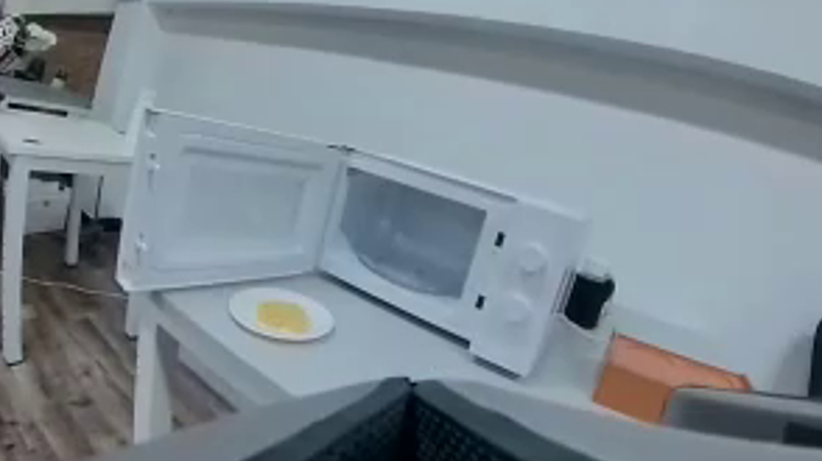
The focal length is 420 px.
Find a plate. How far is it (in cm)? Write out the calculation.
Pixel: (280, 314)
Opposite edges: (230, 315), (334, 315)
Span in pixels = 334 - 230 = 104 px
Real span: about 15.4 cm
Distance = focal length * real span / span in pixels = 420 * 15.4 / 104 = 62.2 cm
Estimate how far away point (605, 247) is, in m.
1.22
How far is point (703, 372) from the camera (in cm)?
57.4
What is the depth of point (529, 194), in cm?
134.0
